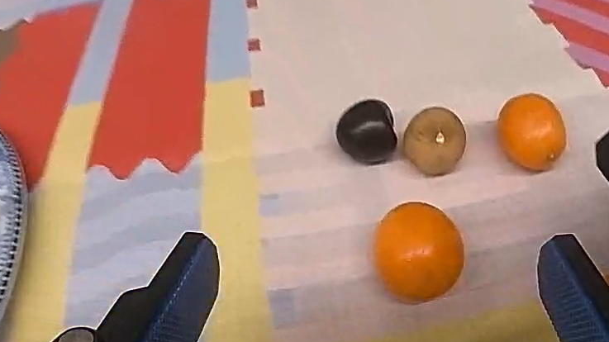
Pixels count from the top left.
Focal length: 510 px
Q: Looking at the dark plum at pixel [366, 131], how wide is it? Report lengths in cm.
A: 2.6
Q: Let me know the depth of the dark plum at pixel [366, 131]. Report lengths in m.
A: 0.216
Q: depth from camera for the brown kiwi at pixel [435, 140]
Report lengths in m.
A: 0.209
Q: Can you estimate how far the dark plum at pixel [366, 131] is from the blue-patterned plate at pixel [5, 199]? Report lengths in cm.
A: 17.2
